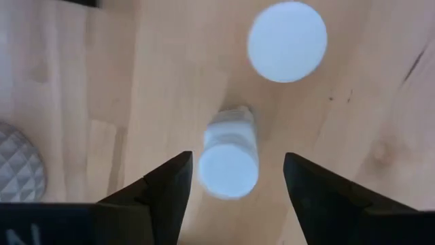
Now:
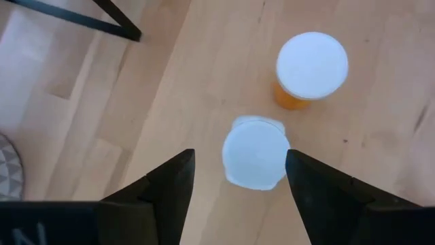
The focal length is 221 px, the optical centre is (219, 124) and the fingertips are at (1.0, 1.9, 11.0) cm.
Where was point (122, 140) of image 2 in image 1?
[114, 118]
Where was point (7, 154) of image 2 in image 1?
[17, 141]
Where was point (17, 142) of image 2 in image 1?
[20, 128]
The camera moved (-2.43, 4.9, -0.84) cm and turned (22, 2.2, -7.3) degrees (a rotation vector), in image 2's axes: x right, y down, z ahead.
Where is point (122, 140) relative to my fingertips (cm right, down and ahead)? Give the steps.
In image 1: (114, 118)
Lens distortion: small
Corrected for the turn = (114, 118) rotated by (-22, -2.2, 7.3) degrees = (93, 191)
Shift in y = 191 − 140 = 51 px
Pixels from centre = 191 − 124 = 67 px
Depth = (focal length × move down − pixels from centre × move ahead) ÷ shift = (221 × 4.9 − 67 × (-0.84)) ÷ 51 = (1082.9 − (-56.28)) ÷ 51 = 1139.18 ÷ 51 = 22.3 cm
Right of the camera = (x − centre x) × depth ÷ focal length = (122 − 219) × 22.3 ÷ 221 = -9.8 cm
Down from the camera = (y − centre y) × depth ÷ focal length = (140 − 124) × 22.3 ÷ 221 = 1.6 cm
Offset = (right, down, depth) − fingertips = (-9.8, 1.6, 22.3) − (1.0, 1.9, 11.0) = (-10.8, -0.3, 11.3) cm
Would closing now pinch that exact spot? no
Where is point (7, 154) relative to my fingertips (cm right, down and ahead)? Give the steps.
In image 1: (17, 141)
Lens distortion: small
Corrected for the turn = (17, 141) rotated by (-22, -2.2, 7.3) degrees = (-25, 204)
Shift in y = 204 − 154 = 50 px
Pixels from centre = 204 − 124 = 80 px
Depth = (focal length × move down − pixels from centre × move ahead) ÷ shift = (221 × 4.9 − 80 × (-0.84)) ÷ 50 = (1082.9 − (-67.2)) ÷ 50 = 1150.1 ÷ 50 = 23.0 cm
Right of the camera ≈ -22.3 cm
Down from the camera ≈ 3.2 cm
Offset = (right, down, depth) − fingertips = (-22.3, 3.2, 23.0) − (1.0, 1.9, 11.0) = (-23.3, 1.3, 12.0) cm
Would closing now pinch that exact spot? no
